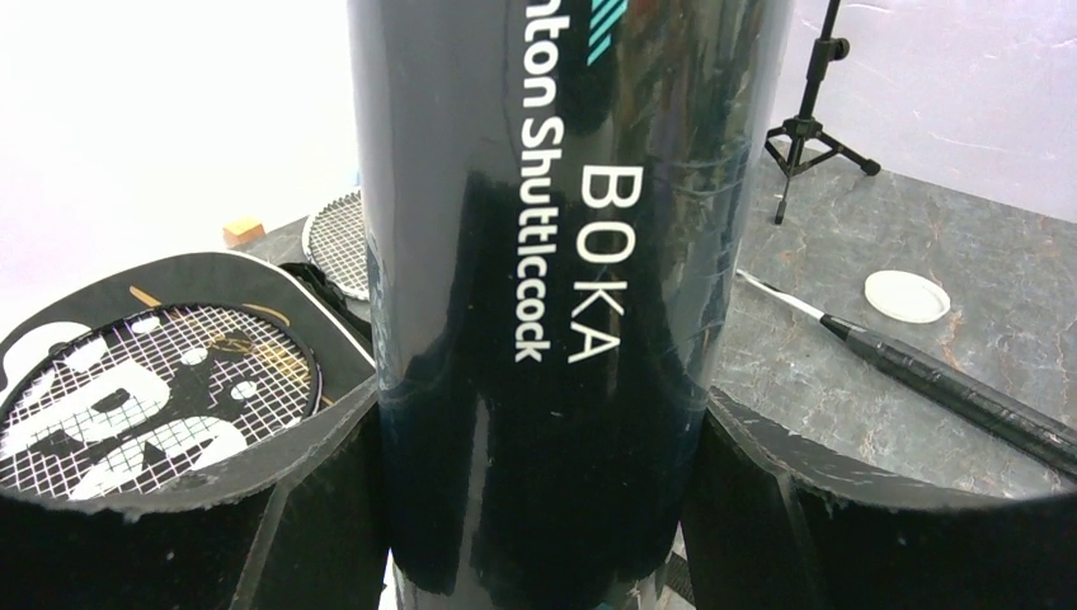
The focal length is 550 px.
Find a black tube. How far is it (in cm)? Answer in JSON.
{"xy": [551, 292], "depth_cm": 7.5}
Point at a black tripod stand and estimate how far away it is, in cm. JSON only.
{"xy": [802, 127], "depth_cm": 61.2}
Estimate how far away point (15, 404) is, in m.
0.39
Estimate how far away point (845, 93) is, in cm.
69.2
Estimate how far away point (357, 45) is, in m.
0.08
